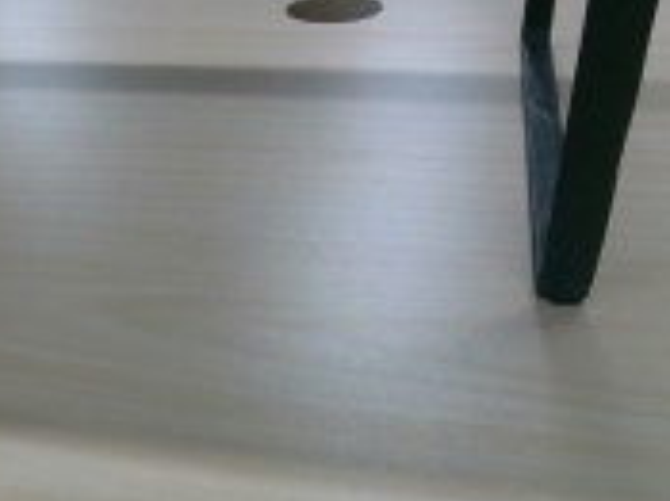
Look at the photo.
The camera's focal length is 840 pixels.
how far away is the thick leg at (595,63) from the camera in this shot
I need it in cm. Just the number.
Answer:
15.9
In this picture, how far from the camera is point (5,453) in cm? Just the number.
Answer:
15.9
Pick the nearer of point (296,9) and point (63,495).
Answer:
point (63,495)
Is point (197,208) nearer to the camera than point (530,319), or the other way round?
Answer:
point (530,319)
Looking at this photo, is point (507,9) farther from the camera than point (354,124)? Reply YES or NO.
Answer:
YES.
